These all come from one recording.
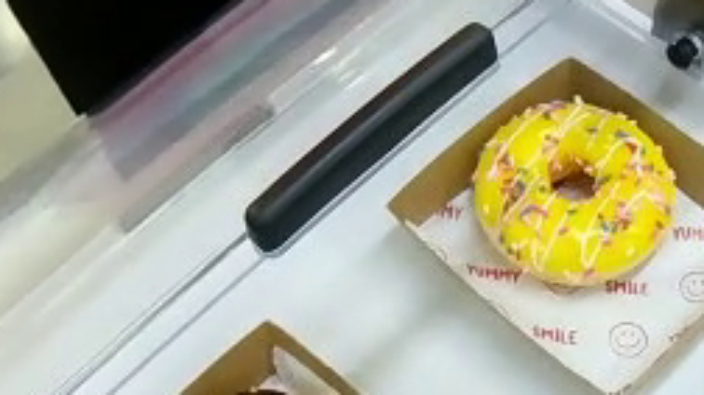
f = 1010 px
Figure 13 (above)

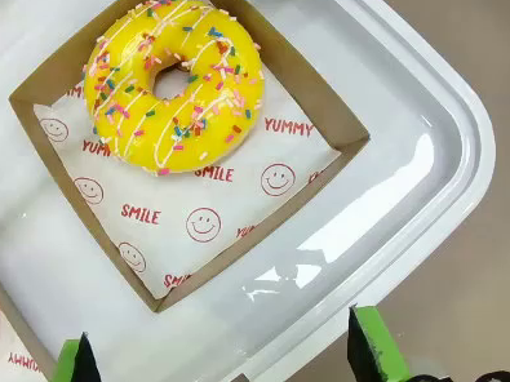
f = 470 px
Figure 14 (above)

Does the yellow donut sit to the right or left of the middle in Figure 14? Left.
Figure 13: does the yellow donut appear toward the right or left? Right.
